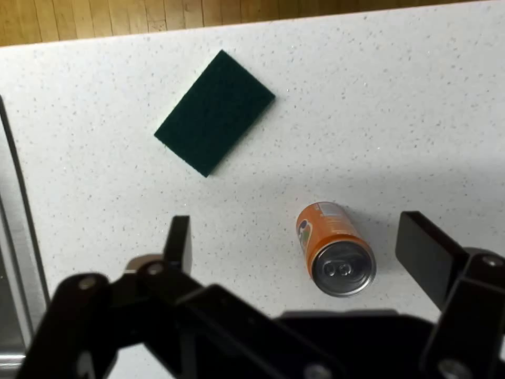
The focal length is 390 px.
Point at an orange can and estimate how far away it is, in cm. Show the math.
Location: (336, 251)
Edge pixels: (307, 267), (357, 232)
Apparent span = √((357 - 307)² + (267 - 232)²) = 61 px
Actual span ≈ 5.3 cm
Depth = focal length · actual span / apparent span = 390 · 5.3 / 61 = 33.9 cm
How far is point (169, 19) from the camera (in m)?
1.263
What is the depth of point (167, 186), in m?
0.427
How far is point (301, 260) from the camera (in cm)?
43.9
